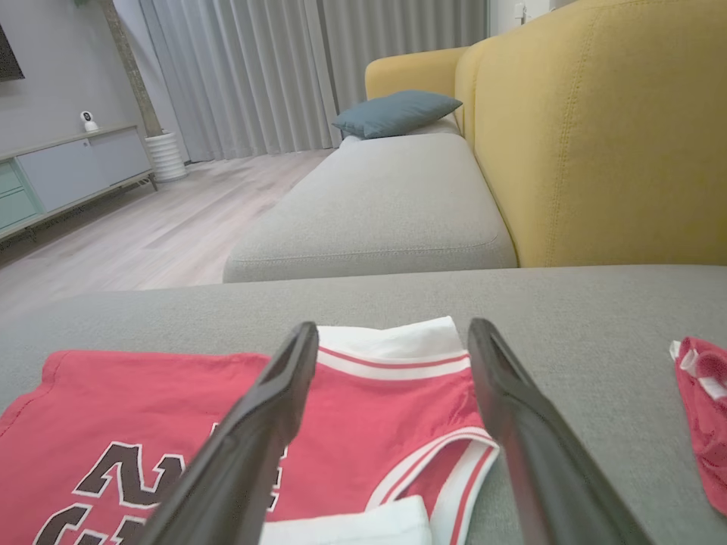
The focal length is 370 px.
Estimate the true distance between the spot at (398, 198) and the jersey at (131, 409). 620 millimetres.
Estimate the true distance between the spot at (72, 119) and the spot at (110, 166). 516 millimetres.
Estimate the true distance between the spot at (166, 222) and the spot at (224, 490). 2485 millimetres.
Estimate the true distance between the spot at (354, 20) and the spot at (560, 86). 3437 millimetres.
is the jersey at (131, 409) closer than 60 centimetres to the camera Yes.
